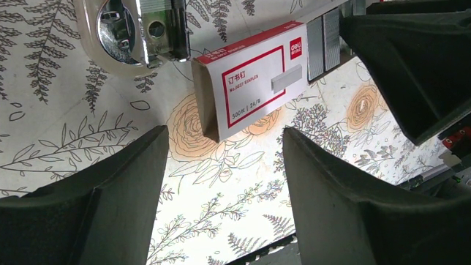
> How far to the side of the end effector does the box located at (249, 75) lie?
Estimate: 1.1 cm right.
